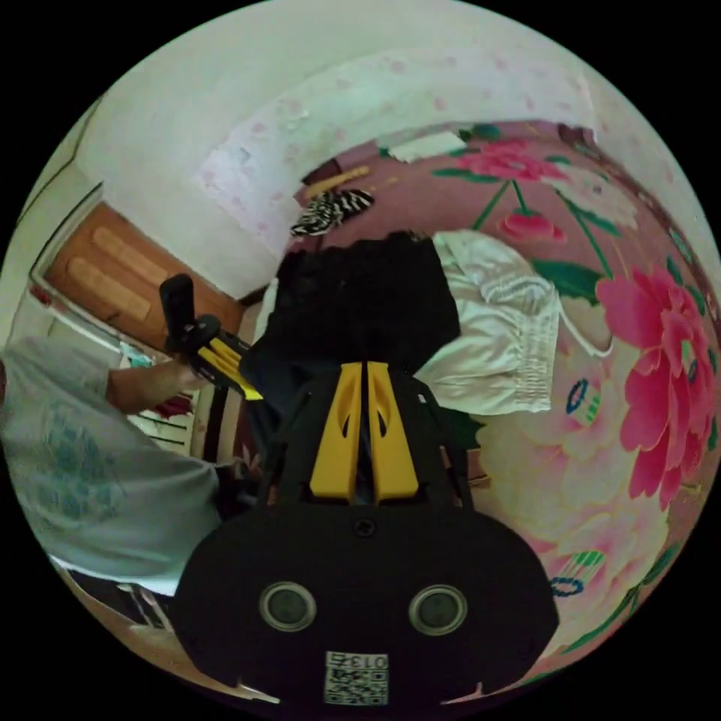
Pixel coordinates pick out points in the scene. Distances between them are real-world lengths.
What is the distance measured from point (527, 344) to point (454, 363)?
126 mm

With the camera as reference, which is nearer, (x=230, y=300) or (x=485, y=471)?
(x=485, y=471)

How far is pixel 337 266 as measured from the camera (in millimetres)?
494

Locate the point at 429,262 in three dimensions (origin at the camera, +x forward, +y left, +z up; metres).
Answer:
(0.381, -0.140, 0.212)

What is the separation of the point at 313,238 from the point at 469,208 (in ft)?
1.721

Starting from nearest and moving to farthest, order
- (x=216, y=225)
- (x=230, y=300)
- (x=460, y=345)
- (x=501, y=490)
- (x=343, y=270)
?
(x=501, y=490)
(x=460, y=345)
(x=343, y=270)
(x=216, y=225)
(x=230, y=300)

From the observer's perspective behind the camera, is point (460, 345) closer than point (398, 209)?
Yes

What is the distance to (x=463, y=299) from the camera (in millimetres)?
341

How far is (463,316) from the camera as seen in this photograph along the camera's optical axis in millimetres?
332

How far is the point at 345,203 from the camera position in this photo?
2.095 ft

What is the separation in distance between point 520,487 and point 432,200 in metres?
0.739

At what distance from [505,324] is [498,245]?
0.165 m

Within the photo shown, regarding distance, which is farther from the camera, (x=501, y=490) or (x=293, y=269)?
(x=293, y=269)

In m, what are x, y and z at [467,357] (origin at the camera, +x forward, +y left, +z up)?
(0.312, -0.172, 0.017)

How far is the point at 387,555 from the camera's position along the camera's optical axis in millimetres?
39

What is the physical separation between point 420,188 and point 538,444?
2.611 feet

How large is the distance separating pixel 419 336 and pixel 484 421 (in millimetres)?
172

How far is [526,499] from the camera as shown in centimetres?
21.2

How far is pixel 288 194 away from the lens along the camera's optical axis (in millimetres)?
1079

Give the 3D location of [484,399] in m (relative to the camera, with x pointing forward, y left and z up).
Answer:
(0.282, -0.186, -0.049)

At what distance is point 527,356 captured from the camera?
0.868 feet

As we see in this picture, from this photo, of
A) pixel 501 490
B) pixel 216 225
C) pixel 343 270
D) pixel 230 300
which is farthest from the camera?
pixel 230 300

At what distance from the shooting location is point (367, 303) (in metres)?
0.405
